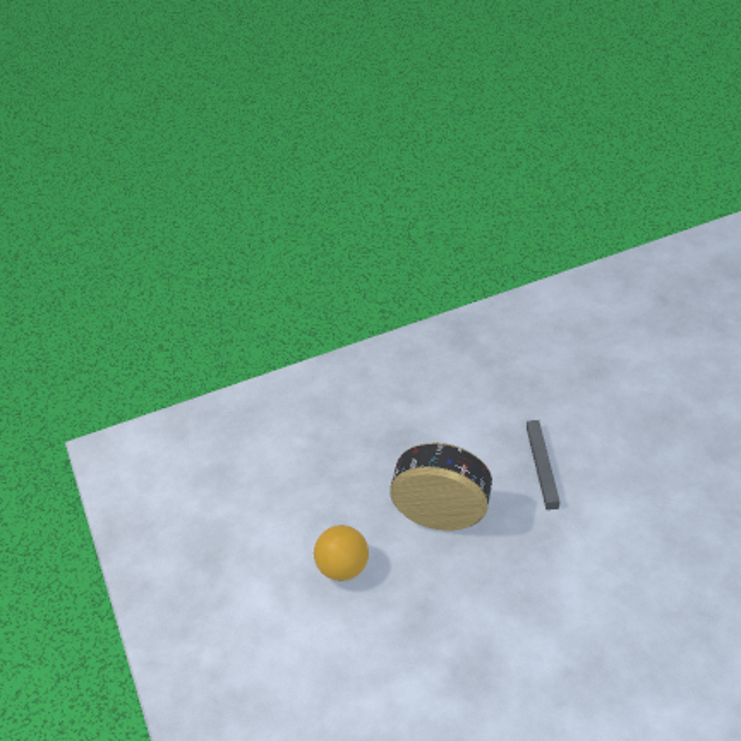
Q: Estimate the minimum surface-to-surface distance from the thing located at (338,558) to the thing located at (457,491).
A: 40 millimeters
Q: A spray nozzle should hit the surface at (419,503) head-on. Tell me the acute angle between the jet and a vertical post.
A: 90°
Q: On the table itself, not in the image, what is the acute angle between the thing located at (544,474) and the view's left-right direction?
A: 86°
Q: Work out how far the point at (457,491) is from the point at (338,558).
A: 113 millimeters
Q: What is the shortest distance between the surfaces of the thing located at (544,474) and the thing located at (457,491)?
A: 53 millimeters
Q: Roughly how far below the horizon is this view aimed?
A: 45°
